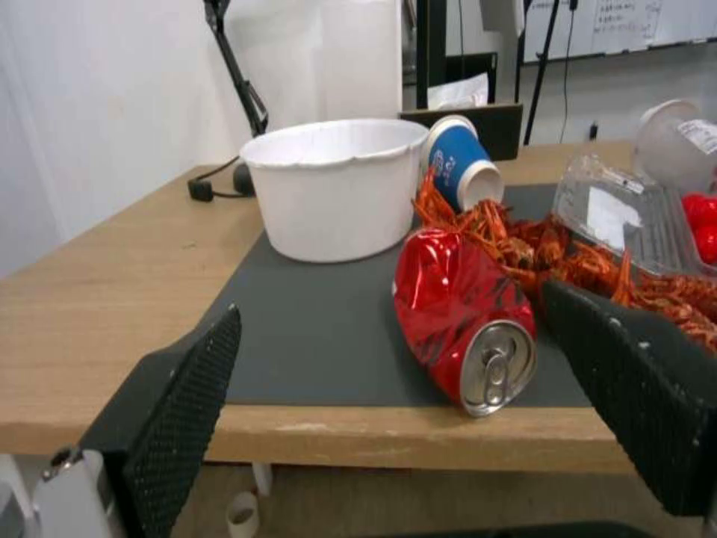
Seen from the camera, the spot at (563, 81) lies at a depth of 249.7 centimeters.
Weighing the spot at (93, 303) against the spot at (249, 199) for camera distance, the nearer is the spot at (93, 303).
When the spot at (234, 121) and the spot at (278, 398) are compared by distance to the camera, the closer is the spot at (278, 398).
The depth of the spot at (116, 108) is 84.4 centimeters.
